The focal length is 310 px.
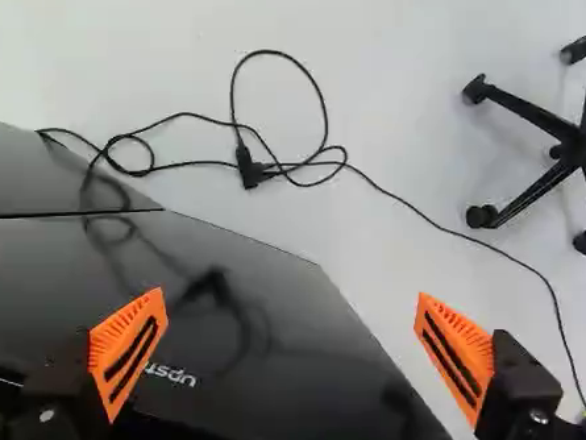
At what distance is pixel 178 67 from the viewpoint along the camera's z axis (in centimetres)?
89.8

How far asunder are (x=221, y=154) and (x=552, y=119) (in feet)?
2.963

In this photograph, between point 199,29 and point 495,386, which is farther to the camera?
point 199,29

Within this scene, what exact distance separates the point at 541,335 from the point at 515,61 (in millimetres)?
869

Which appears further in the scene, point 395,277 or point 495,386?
point 395,277

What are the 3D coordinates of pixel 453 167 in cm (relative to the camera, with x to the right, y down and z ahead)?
(48.9, -15.5, 96.9)

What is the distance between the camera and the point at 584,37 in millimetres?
943

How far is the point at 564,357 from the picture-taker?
1017 mm

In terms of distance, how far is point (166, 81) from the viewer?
2.941 feet

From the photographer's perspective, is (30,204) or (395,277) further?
(395,277)

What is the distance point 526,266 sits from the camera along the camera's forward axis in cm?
99.8

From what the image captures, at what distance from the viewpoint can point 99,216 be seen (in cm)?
50.1

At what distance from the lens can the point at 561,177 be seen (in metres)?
0.842

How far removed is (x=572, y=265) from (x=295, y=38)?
1119 mm

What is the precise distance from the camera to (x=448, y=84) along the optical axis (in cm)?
95.9

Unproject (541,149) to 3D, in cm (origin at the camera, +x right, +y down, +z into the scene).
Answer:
(77.4, -21.7, 98.9)

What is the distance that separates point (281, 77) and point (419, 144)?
45.4 cm
